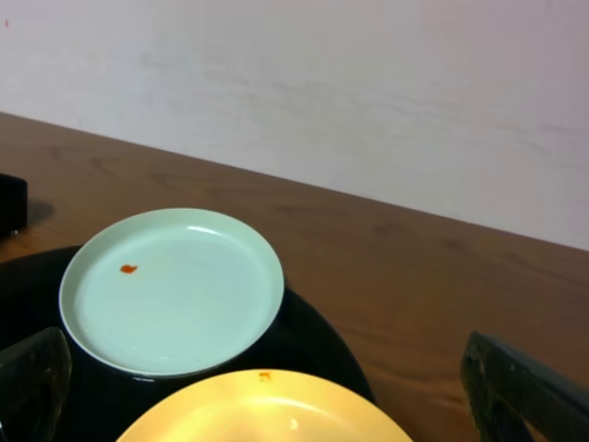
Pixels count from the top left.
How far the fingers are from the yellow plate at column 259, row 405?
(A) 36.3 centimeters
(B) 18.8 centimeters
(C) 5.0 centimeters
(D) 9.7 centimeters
(B)
